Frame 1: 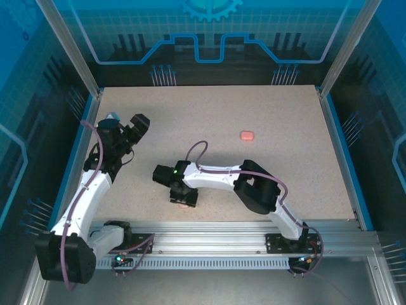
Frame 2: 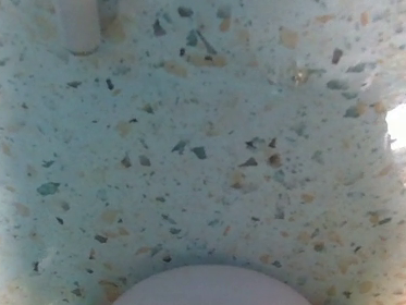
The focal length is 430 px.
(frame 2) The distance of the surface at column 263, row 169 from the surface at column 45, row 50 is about 1.6 in.
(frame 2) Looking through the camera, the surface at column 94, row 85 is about 2.8 in away.
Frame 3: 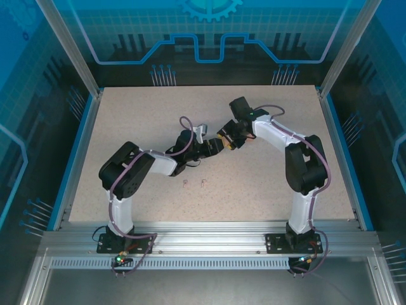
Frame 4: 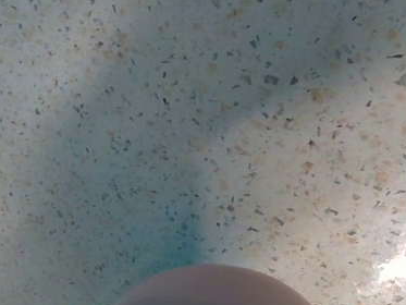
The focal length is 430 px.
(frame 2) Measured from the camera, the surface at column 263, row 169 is 3.0 in away.
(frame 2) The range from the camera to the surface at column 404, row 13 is 2.5 in.
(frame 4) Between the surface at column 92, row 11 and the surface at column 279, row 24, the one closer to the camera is the surface at column 279, row 24.
